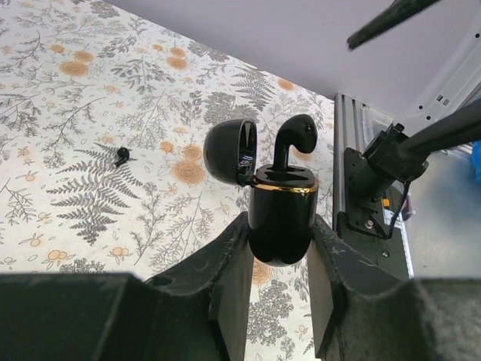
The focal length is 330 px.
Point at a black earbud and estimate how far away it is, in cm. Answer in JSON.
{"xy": [297, 132], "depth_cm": 13.3}
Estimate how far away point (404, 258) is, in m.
0.537
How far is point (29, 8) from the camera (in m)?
0.586
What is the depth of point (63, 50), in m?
0.550
